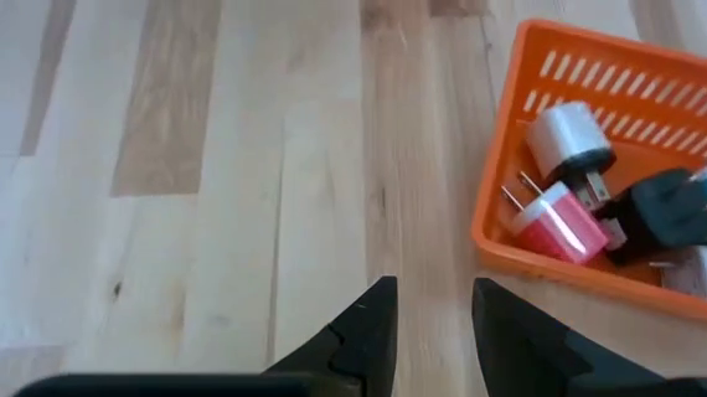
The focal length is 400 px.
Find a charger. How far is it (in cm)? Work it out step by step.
Position in the image: (660, 217)
Edge pixels: (646, 178), (667, 250)
Size in pixels = sqrt((667 - 646)^2 + (250 - 178)^2) = 75 px
Real size: about 3.2 cm
Distance from the camera = focal length * real size / size in pixels = 400 * 3.2 / 75 = 17.1 cm
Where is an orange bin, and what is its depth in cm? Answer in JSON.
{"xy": [682, 104], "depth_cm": 18.9}
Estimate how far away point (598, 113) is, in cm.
20.5
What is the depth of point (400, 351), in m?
0.19
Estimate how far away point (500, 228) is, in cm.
20.5
